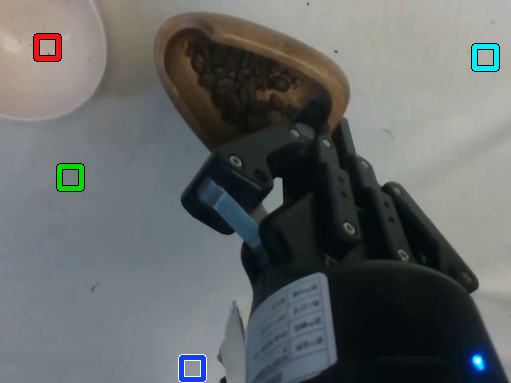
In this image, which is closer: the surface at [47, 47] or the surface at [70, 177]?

surface at [47, 47]

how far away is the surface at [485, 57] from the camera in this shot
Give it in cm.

39.9

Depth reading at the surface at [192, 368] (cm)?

63.9

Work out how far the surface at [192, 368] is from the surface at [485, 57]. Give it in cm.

49.4

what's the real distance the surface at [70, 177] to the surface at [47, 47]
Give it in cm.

12.2

